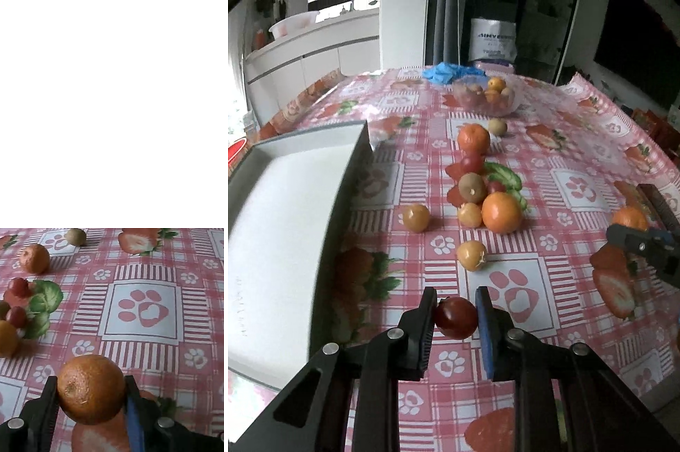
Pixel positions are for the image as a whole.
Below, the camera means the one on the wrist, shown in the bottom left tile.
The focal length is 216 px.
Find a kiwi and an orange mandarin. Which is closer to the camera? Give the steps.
Kiwi: at (76, 237), depth ~ 26.3 cm
Orange mandarin: at (91, 389), depth ~ 9.6 cm
Comparison: 9.6 < 26.3
Closer: orange mandarin
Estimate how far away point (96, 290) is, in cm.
22.4
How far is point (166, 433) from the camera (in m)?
0.068
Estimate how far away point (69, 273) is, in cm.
25.0
